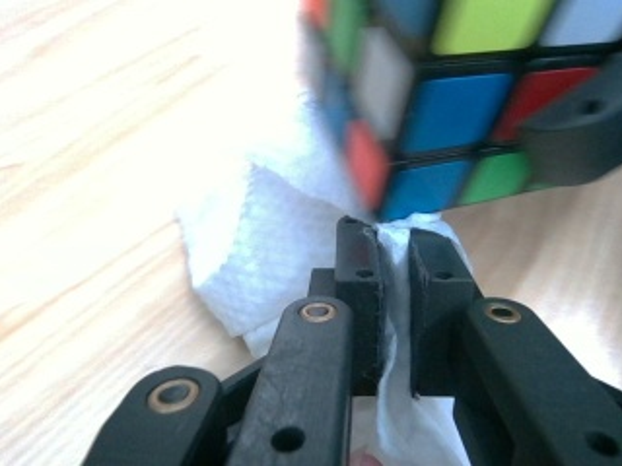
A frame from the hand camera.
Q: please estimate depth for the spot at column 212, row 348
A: 12.7 cm.
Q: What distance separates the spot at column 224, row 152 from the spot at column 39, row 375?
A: 9.6 cm.
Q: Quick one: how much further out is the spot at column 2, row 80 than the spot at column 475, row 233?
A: 4.9 cm.
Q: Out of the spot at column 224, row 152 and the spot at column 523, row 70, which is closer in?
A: The spot at column 523, row 70.
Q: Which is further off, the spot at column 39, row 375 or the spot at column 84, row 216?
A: The spot at column 84, row 216.
